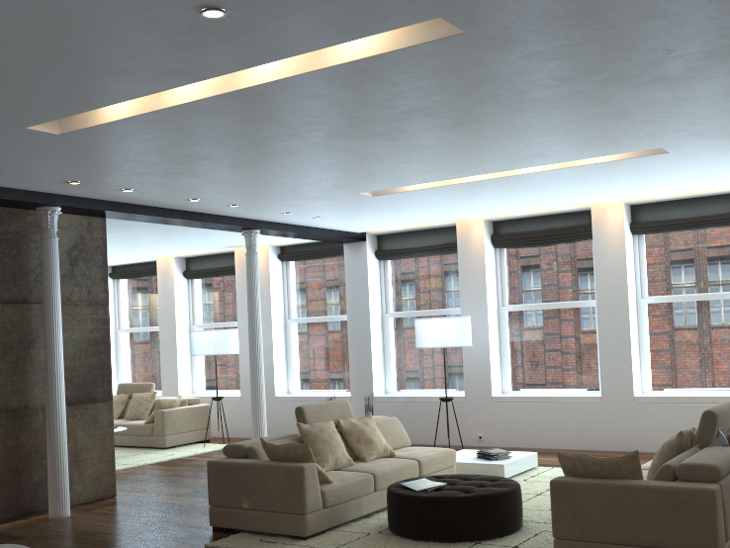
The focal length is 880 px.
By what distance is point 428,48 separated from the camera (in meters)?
4.48

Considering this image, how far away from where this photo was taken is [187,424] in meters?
13.0

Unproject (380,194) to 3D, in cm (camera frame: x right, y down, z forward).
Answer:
(16, -82, 914)

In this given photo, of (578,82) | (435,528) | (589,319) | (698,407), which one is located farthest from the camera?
(589,319)

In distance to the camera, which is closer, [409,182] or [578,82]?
[578,82]

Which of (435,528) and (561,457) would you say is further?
(435,528)

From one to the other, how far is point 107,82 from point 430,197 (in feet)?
16.8

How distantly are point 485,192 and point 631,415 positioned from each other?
3.42 m

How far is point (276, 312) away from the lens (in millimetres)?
13598

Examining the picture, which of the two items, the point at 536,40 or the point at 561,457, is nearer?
the point at 536,40

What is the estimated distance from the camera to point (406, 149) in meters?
6.92

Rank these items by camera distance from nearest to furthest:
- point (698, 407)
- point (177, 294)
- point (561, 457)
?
point (561, 457)
point (698, 407)
point (177, 294)

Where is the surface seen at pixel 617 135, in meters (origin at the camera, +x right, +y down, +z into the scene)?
(1.92, -1.06, 6.76)

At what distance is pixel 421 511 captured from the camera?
6411 millimetres

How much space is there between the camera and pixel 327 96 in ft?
17.3

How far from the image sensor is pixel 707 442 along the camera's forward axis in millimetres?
6027

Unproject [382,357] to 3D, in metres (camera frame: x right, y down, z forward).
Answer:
(0.25, 1.22, 12.72)

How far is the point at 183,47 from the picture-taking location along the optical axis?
428cm

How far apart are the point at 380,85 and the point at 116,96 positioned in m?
1.51

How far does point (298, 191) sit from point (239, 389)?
636 centimetres

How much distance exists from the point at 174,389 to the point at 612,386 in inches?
289

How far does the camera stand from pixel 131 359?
15623mm

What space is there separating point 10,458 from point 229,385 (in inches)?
255
